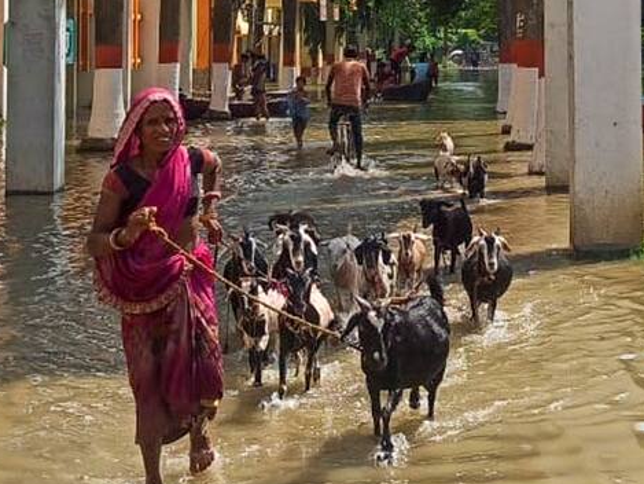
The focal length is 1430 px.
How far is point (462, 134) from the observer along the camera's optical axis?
95.2 feet

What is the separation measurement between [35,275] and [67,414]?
4280 mm

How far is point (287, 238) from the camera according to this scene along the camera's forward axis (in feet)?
29.5

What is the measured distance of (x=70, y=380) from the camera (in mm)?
8076

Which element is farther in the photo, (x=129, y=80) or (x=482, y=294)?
(x=129, y=80)

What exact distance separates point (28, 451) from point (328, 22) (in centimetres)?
5733

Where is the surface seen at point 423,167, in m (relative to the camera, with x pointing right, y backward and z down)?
(1.48, -20.79, -1.09)

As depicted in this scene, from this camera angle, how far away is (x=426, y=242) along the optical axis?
12.1 meters

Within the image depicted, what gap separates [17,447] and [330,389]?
1.84m

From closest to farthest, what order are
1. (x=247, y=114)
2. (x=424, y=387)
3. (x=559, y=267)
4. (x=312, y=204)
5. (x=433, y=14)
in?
1. (x=424, y=387)
2. (x=559, y=267)
3. (x=312, y=204)
4. (x=247, y=114)
5. (x=433, y=14)

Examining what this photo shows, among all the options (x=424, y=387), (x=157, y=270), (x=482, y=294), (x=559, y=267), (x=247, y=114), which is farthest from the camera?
(x=247, y=114)

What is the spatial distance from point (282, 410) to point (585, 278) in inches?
173

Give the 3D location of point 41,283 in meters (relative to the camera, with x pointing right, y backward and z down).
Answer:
(-2.15, -11.06, 0.32)

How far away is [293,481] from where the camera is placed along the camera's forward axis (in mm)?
6131

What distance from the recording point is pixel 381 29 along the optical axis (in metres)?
77.8

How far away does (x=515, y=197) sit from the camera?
16743 mm

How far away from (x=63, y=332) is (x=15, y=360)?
2.69 feet

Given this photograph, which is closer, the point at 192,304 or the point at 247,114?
the point at 192,304

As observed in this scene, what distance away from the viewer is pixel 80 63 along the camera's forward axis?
122 feet

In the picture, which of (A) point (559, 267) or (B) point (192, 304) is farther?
(A) point (559, 267)

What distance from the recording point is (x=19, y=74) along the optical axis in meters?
17.1

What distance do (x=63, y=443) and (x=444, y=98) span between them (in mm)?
42640

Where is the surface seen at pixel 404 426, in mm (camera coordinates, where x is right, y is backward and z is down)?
(404, -7004, 905)
